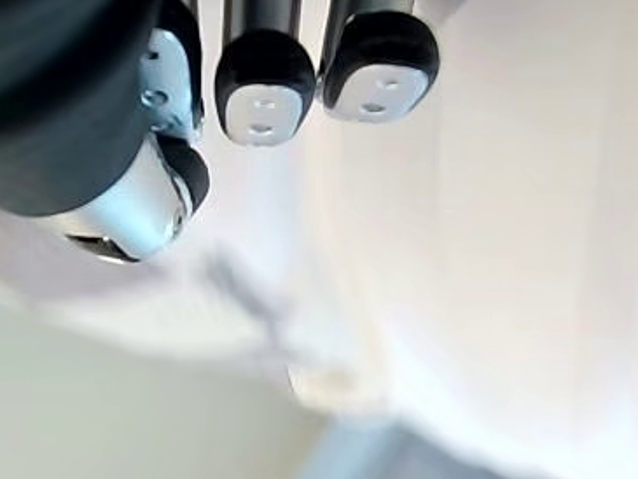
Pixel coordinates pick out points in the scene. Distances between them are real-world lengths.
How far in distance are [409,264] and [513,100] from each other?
0.282ft

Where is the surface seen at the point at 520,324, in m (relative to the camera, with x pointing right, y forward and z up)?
(0.080, 0.237, -0.034)

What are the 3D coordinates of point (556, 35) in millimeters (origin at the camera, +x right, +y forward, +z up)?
(69, 168, 61)

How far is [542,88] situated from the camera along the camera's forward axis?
7.03 inches

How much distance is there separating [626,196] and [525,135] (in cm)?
3.5

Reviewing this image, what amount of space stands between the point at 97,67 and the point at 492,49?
150 millimetres

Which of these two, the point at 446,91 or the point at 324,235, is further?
the point at 324,235

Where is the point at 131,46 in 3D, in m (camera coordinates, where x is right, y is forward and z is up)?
(-0.022, 0.060, 0.023)

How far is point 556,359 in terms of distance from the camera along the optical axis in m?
0.240

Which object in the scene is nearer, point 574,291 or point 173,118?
point 173,118

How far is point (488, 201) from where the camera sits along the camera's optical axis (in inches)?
8.26

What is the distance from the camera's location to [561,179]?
19.4 centimetres

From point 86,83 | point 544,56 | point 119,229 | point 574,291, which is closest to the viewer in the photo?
point 86,83

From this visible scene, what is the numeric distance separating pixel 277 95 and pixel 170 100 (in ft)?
0.073

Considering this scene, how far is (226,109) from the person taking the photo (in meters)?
0.101

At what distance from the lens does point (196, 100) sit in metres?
0.107

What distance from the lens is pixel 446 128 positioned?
0.199 m

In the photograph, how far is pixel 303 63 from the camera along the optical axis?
0.096m

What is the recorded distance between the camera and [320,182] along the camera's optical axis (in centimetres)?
23.6

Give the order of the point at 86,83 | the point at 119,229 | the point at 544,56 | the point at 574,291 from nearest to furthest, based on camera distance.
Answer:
the point at 86,83, the point at 119,229, the point at 544,56, the point at 574,291

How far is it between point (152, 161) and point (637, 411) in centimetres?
23.1

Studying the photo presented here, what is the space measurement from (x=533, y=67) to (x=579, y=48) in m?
0.013

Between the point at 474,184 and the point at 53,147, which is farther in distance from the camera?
the point at 474,184
